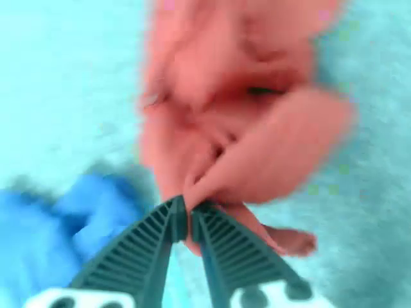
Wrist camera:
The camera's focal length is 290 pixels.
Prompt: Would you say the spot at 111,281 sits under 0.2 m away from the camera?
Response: Yes

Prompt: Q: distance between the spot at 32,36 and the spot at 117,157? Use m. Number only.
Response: 0.137

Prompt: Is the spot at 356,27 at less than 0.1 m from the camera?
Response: No

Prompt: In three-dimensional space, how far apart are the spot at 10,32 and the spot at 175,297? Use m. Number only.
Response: 0.292

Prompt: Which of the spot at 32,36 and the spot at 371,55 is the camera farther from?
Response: spot at 32,36

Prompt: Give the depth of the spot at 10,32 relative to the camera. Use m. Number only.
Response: 0.274

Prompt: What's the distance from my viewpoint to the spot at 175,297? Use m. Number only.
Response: 0.272

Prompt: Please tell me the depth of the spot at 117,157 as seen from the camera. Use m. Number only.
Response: 0.275

